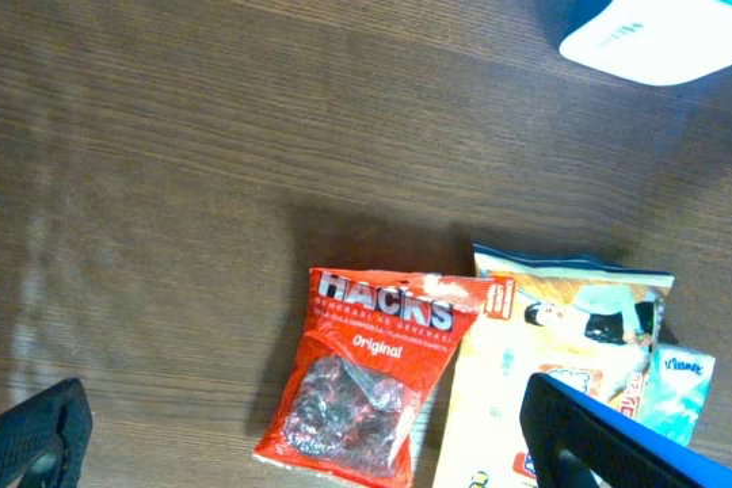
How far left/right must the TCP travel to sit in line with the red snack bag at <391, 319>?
5.1 centimeters right.

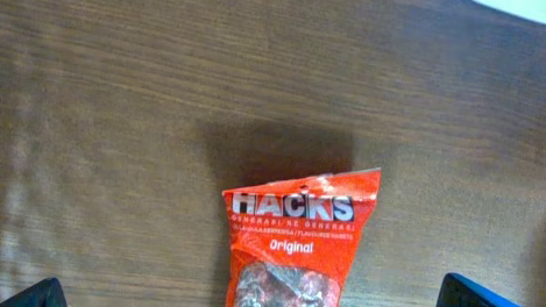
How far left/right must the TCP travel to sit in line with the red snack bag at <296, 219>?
3.0 centimeters right.

